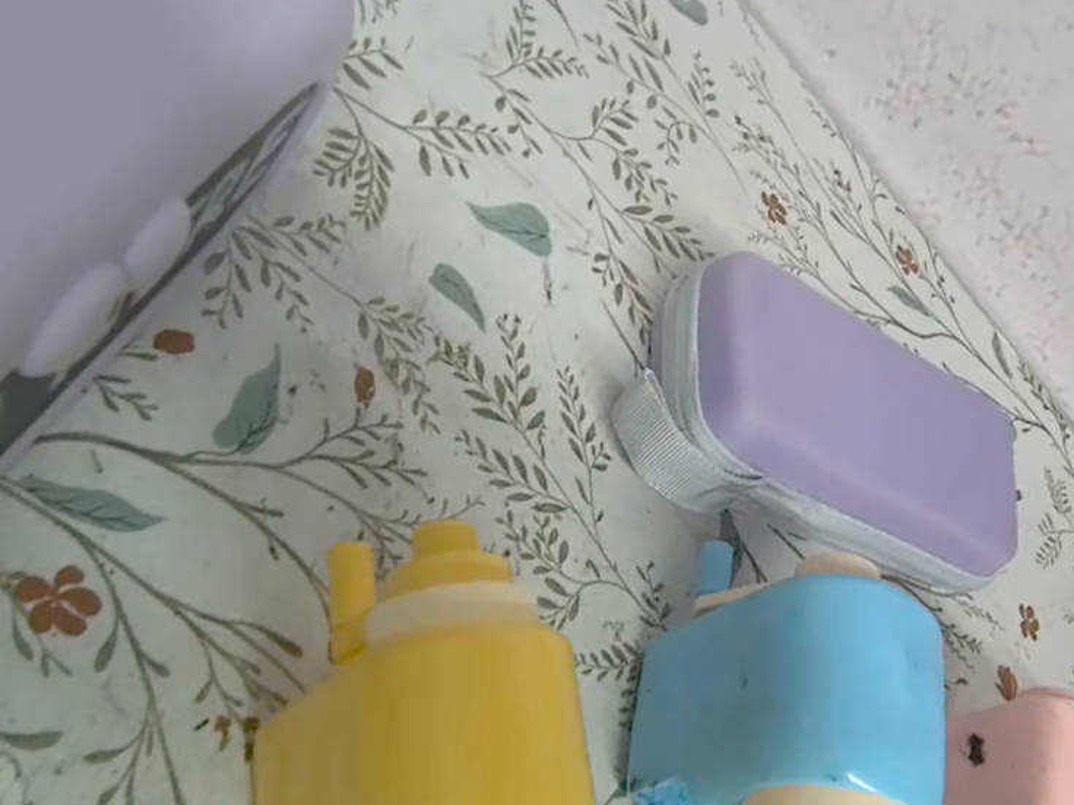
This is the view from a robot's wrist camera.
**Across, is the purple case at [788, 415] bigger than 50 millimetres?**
Yes

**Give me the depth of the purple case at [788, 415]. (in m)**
About 0.304 metres

